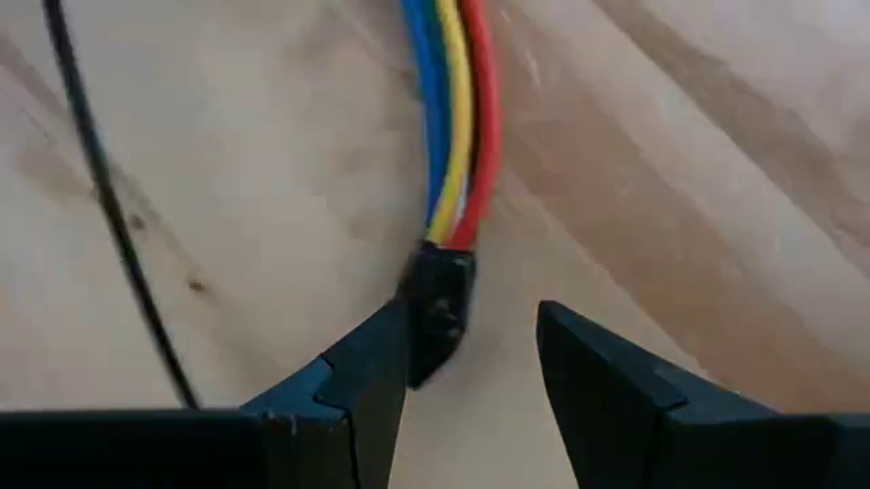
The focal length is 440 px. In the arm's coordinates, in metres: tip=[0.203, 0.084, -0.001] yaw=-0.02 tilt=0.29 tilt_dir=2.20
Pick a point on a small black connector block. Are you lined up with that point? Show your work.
Small black connector block: pixel (438, 306)
Spot straight below the gripper: (483, 305)
Offset right in the image ≈ -0.010 m
Offset up in the image ≈ 0.003 m
Image right, in the arm's axes = (cos(yaw), sin(yaw)) = (cos(-0.02), sin(-0.02)) = (1.000, -0.020)
Image up, in the arm's axes = (-sin(yaw), cos(yaw)) = (0.020, 1.000)
Move = offset right · image right + offset up · image up = -0.010 · (1.000, -0.020) + 0.003 · (0.020, 1.000) = (-0.010, 0.003) m
Goal = tip + move = (0.203, 0.084) + (-0.010, 0.003) = (0.193, 0.087) m
Distance to move = √((-0.010)² + 0.003²) = 0.010 m
Lined up (within 0.02 m)? 0.010 < 0.02, so yes
